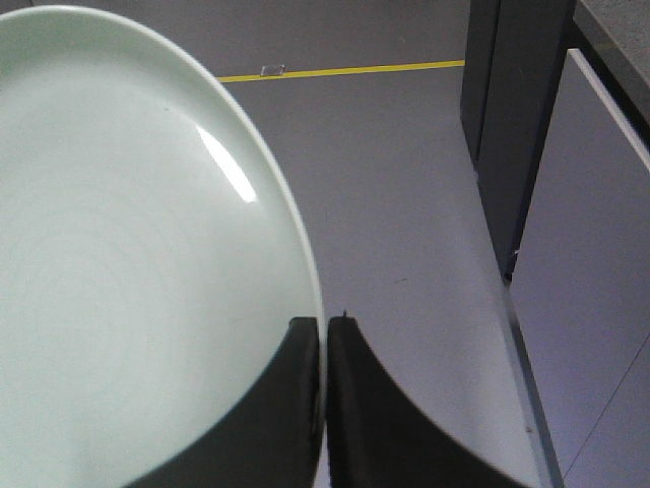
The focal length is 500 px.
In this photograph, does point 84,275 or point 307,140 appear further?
point 307,140

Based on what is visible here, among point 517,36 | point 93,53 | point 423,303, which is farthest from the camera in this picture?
point 423,303

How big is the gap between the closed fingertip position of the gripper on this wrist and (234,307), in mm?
41

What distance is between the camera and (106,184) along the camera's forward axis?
0.512 ft

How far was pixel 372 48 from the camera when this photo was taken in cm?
255.4

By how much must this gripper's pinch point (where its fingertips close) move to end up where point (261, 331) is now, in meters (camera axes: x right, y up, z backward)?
(-0.018, -0.001, -0.027)

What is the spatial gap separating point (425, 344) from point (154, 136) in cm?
122.5

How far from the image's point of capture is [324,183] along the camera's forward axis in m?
1.813

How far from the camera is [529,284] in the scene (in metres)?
1.095

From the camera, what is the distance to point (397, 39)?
2602 millimetres

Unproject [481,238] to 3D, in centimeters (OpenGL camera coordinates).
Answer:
(48.9, -3.5, -153.4)

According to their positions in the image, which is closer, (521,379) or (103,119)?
(103,119)

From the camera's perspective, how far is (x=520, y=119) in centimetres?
115.1

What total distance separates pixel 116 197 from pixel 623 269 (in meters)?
0.696

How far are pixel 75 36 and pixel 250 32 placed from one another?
293.2 centimetres

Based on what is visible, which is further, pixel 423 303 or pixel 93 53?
pixel 423 303

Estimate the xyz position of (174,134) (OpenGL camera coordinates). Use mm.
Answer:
(-44, 28, -151)

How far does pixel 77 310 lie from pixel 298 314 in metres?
0.071

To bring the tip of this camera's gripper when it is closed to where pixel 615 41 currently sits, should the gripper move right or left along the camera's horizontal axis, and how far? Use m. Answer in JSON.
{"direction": "right", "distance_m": 0.402}

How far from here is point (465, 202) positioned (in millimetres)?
1655

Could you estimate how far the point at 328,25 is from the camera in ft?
9.205

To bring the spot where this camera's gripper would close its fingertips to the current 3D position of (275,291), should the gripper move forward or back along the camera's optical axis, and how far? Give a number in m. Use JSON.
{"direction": "forward", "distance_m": 0.028}

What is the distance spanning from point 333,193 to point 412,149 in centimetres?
37.2

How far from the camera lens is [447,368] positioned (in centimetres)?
123.5

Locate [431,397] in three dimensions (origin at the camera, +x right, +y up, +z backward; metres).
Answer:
(0.257, -0.402, -1.187)

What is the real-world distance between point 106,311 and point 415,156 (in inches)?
70.08

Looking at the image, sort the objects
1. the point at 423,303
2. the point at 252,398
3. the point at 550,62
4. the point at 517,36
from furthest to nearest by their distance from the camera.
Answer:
1. the point at 423,303
2. the point at 517,36
3. the point at 550,62
4. the point at 252,398
